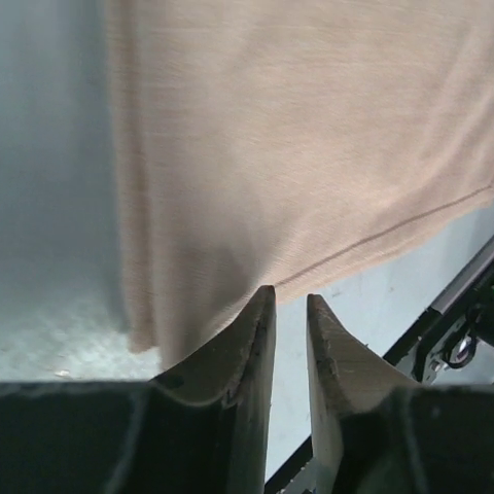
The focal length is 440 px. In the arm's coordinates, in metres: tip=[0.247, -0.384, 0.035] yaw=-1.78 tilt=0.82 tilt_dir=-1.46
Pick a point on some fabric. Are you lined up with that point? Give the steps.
Fabric: pixel (319, 115)
Where the gripper would land if lowered straight down: (245, 271)
Offset right in the picture ≈ 0.033 m
Offset up in the picture ≈ 0.050 m
Picture right, in the arm's axes = (cos(yaw), sin(yaw)) = (cos(-1.78), sin(-1.78)) = (-0.208, -0.978)
Picture up, in the arm's axes = (-sin(yaw), cos(yaw)) = (0.978, -0.208)
Move = offset right × picture right + offset up × picture up = 0.033 × (-0.208, -0.978) + 0.050 × (0.978, -0.208) = (0.042, -0.043) m
New position = tip + move = (0.247, -0.384) + (0.042, -0.043) = (0.289, -0.427) m
Length of the move = √(0.042² + (-0.043)²) = 0.060 m
Lined up (within 0.02 m)? 0.060 ≥ 0.02, so no
